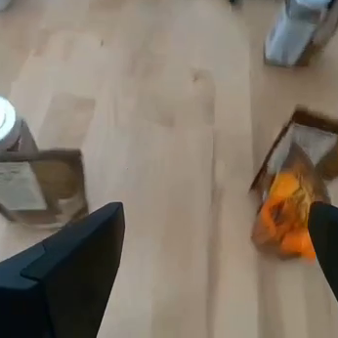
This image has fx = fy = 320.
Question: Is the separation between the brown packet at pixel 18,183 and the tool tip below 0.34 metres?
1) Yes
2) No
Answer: 1) Yes

